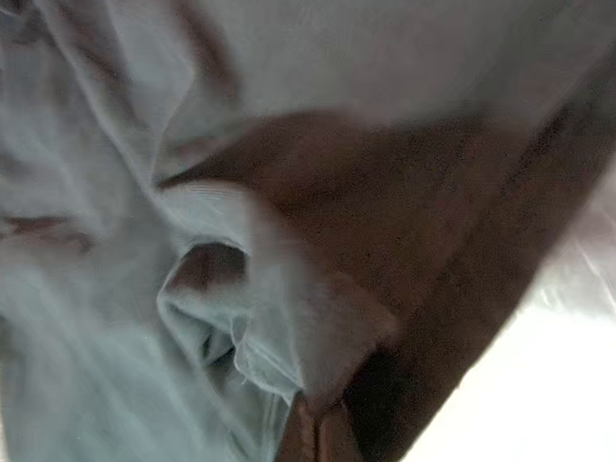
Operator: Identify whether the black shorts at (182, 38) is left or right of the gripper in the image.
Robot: Left, no doubt.
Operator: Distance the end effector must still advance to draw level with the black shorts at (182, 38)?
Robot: Roughly 0.135 metres ahead of the tips.
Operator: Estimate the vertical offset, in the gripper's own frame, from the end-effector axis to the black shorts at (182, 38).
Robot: The gripper should go 0.066 metres up.
